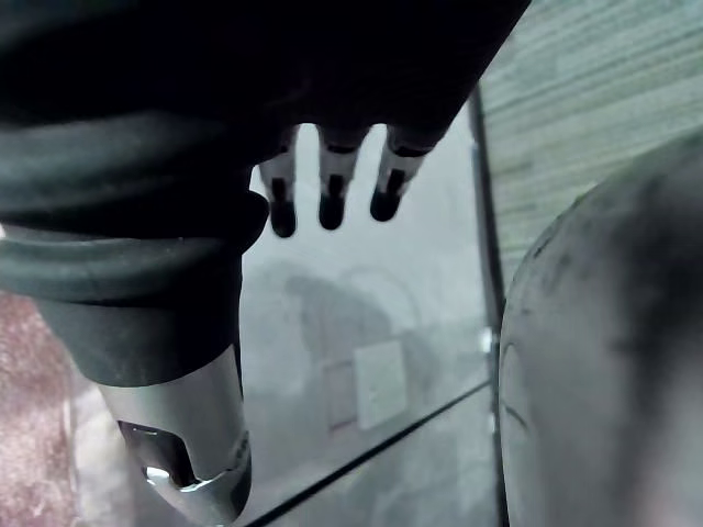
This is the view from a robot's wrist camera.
Question: Find the depth of the spot at pixel (42, 200).
Answer: 4.8 centimetres

Question: For the log: distance between the spot at pixel (424, 320) and the spot at pixel (289, 348)?
Answer: 22.5 centimetres

Question: How far off is the spot at pixel (416, 259) from whoever took this picture?
Answer: 45.2 centimetres

Question: Please tell me the depth of the spot at pixel (289, 348) as seen from the camera.
Answer: 29.8 centimetres

Question: How far apart are the spot at pixel (42, 200) and the spot at pixel (416, 259) in real space, point to point?
Answer: 42.9 centimetres

